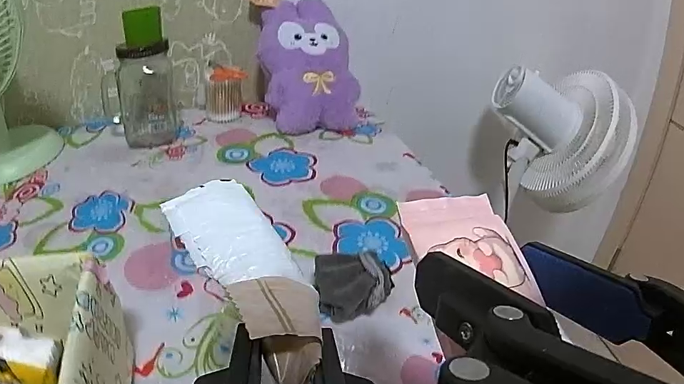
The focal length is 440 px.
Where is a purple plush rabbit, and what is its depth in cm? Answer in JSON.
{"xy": [310, 68], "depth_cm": 58.5}
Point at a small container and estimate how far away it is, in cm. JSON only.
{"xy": [222, 92], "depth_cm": 62.2}
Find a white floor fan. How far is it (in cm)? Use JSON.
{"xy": [572, 139], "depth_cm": 64.3}
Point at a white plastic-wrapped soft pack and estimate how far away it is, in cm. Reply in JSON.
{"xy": [233, 238], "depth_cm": 13.5}
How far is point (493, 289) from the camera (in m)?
0.099
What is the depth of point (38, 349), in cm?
20.3
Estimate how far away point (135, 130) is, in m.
0.562
